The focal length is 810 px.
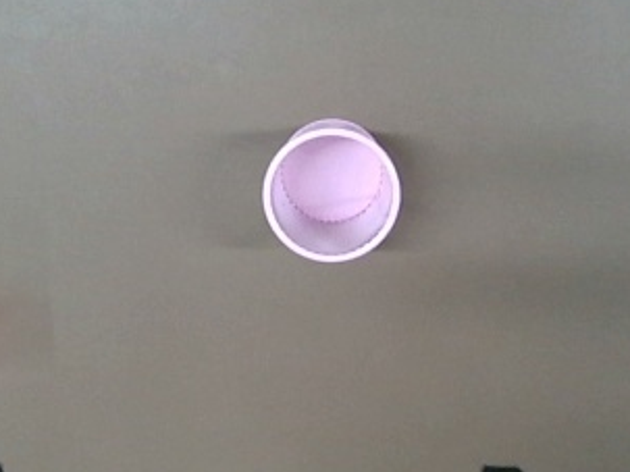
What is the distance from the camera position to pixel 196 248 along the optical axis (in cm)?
64.2

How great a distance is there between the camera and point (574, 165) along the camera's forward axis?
622 mm

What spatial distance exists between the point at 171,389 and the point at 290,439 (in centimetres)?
10.7

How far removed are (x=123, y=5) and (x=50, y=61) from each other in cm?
7.2

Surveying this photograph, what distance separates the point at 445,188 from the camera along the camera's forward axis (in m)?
0.63

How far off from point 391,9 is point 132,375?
36.0 centimetres

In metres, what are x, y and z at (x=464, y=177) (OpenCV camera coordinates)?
(0.115, -0.045, 0.625)

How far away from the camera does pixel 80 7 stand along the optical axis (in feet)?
1.97

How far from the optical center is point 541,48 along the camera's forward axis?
1.975ft

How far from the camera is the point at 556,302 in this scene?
2.123ft

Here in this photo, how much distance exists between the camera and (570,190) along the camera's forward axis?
62.6 centimetres

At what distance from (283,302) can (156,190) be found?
0.14 meters

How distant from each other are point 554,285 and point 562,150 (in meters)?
0.11

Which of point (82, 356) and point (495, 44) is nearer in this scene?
point (495, 44)

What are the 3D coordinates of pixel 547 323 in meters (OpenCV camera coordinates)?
(0.186, 0.070, 0.651)

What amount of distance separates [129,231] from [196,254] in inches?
2.21

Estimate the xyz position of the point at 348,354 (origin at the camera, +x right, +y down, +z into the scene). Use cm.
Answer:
(2.7, 9.6, 66.0)

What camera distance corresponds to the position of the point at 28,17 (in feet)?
1.98

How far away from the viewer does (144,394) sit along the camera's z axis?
0.67 meters

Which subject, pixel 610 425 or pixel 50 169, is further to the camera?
pixel 610 425

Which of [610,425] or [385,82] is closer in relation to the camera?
[385,82]
